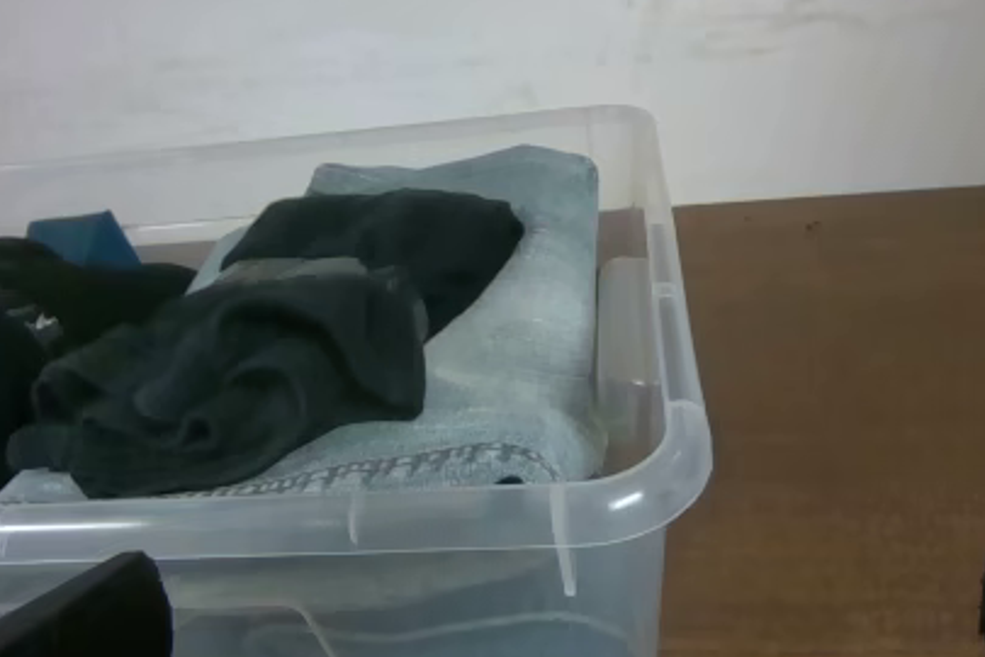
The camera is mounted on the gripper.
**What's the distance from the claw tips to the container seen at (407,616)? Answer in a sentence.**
The fingertips are 11.7 cm from the container.

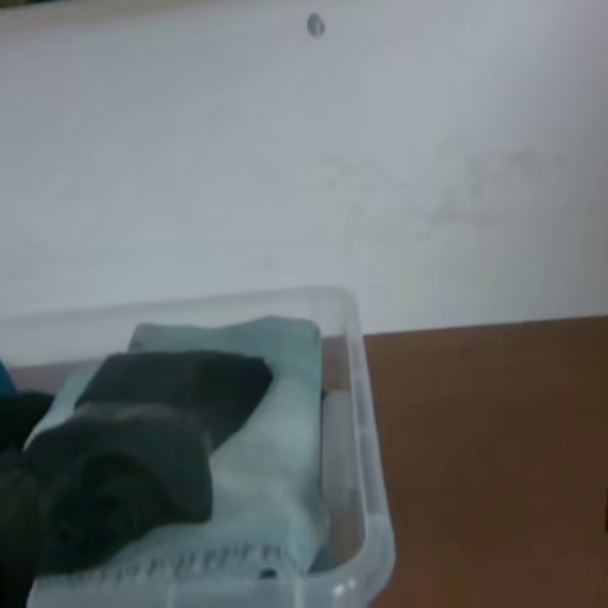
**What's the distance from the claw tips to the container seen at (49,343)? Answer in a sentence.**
The fingertips are 40.1 cm from the container.

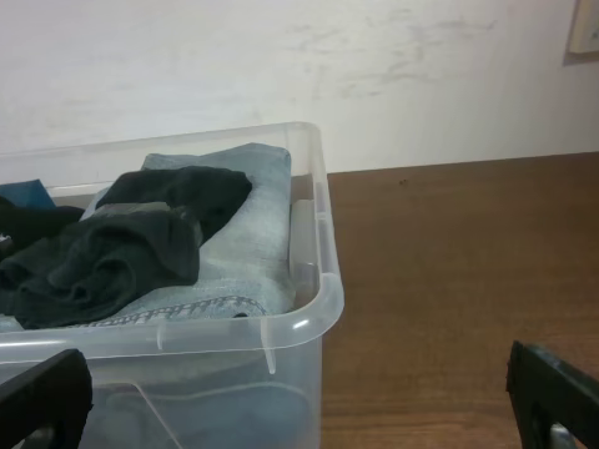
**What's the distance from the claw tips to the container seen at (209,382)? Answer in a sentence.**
The fingertips are 11.4 cm from the container.

